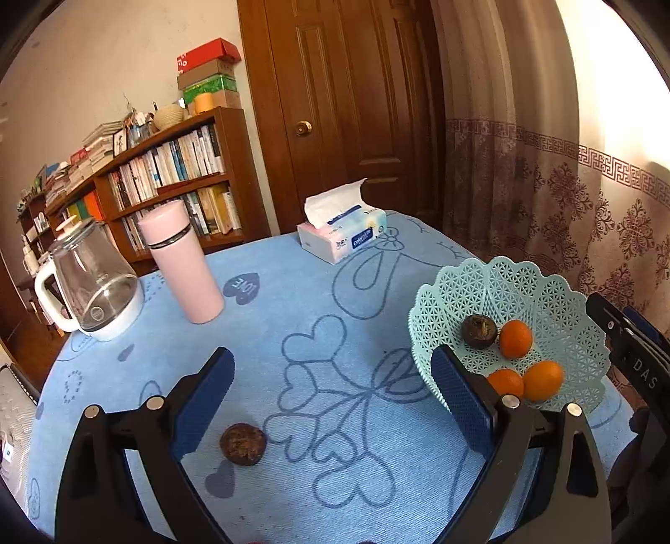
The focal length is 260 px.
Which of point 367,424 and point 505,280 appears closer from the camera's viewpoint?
point 367,424

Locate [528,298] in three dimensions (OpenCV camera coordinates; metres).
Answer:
(0.229, 0.026, 0.237)

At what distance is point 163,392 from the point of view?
0.738 feet

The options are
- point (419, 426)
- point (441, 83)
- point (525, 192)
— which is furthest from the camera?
point (441, 83)

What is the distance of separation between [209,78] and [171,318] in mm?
953

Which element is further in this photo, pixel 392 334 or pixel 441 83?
pixel 441 83

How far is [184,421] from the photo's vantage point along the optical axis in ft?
0.209

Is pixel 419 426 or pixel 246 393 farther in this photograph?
pixel 246 393

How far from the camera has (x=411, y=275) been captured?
34.2cm

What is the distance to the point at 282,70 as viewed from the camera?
81.1 centimetres

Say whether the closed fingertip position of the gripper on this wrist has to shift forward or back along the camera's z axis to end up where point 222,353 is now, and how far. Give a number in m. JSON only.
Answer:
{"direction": "back", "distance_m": 0.029}

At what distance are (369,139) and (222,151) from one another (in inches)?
23.73

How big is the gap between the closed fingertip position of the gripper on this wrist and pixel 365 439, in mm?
113

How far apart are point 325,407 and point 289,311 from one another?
5.45 inches

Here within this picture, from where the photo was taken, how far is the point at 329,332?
28.1 centimetres

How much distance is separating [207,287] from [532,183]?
2.971 feet

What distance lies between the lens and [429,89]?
0.831m

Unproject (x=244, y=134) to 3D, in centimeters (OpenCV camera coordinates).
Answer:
(-37.4, -60.0, 93.5)

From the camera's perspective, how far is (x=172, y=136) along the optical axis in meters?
0.787

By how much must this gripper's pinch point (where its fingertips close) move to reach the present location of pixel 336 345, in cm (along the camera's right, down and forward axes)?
(0.4, 3.8, 13.5)

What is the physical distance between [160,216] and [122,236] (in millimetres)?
1261

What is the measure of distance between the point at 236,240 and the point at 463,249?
88.7 cm

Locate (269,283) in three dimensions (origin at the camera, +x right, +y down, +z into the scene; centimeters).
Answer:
(-9.3, 1.2, 37.4)

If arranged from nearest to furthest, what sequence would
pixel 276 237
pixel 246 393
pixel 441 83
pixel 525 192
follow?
1. pixel 246 393
2. pixel 276 237
3. pixel 525 192
4. pixel 441 83

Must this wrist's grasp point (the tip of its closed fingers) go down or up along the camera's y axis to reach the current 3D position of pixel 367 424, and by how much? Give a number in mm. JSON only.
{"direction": "down", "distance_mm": 90}

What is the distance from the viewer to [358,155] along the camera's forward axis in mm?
1021

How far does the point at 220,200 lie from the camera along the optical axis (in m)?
0.958
